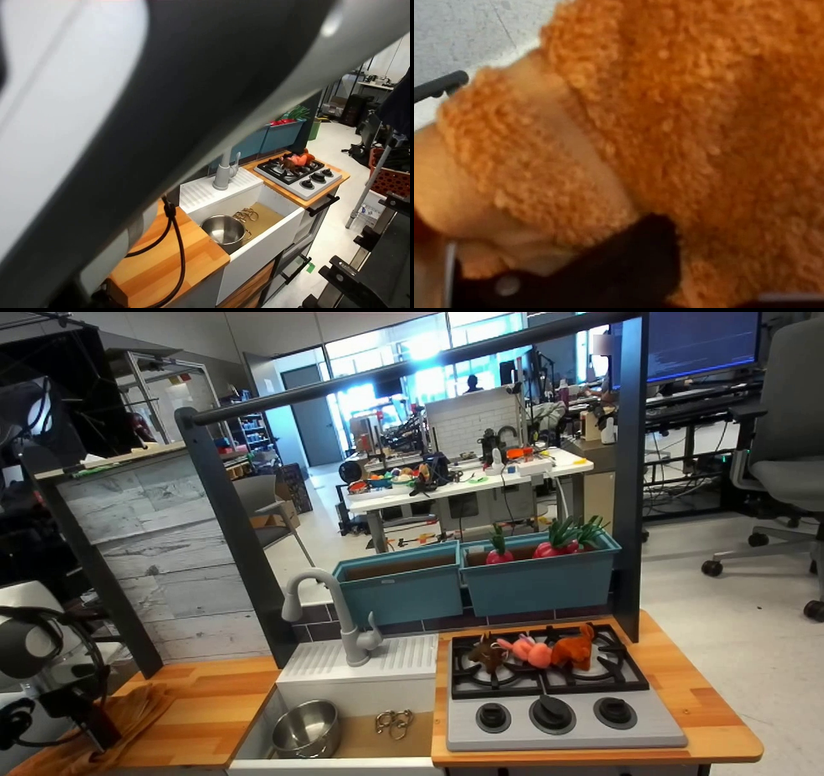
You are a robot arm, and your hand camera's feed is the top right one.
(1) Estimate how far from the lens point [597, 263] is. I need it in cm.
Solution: about 10.6 centimetres
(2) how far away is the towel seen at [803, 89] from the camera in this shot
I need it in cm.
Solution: about 10.3 centimetres
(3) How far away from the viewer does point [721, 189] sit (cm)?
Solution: about 11.7 centimetres
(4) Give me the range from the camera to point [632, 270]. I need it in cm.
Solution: about 10.6 centimetres
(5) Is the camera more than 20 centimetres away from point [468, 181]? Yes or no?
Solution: no
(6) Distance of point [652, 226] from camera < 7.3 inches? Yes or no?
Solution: yes
